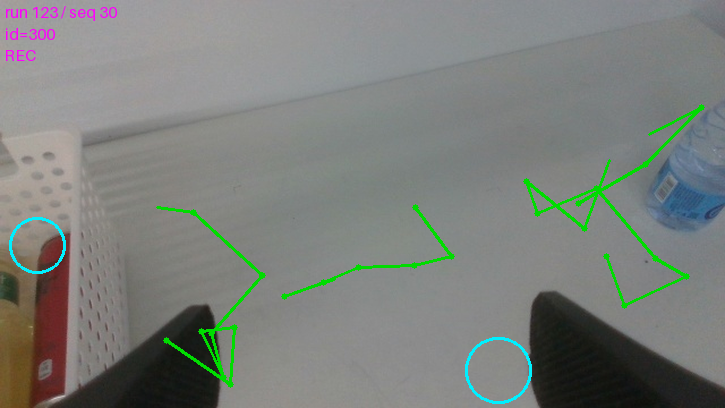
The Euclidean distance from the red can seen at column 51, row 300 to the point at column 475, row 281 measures 35.1 cm.
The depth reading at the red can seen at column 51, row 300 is 39.1 cm.
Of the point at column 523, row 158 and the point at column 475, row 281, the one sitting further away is the point at column 523, row 158.
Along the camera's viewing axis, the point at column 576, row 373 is 9.7 cm out.
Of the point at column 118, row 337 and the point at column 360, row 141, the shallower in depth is the point at column 118, row 337.
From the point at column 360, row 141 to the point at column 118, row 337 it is 33.2 cm.
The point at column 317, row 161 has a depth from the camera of 58.4 cm.
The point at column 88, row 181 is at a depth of 39.8 cm.
